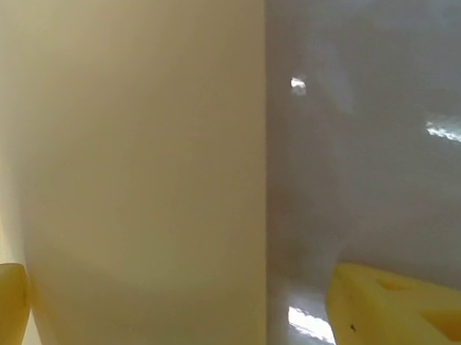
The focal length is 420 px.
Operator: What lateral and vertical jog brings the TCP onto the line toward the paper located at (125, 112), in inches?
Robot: 0.5 inches to the left; 1.2 inches up
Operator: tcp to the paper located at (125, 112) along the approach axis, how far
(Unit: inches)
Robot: 1.0 inches
